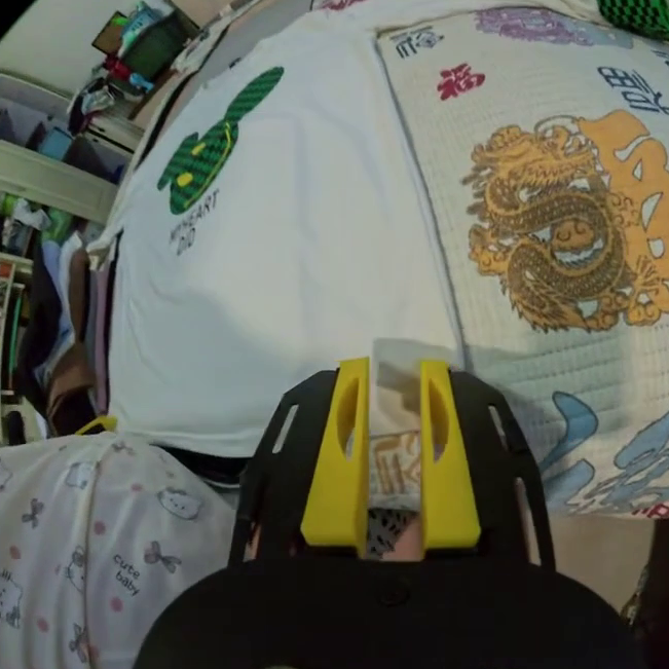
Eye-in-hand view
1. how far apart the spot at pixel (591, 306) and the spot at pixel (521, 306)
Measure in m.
About 0.061 m
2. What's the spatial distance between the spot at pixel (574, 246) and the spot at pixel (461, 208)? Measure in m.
About 0.111 m
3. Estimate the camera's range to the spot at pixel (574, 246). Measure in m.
About 0.186 m
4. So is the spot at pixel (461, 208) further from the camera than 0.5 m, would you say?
Nope
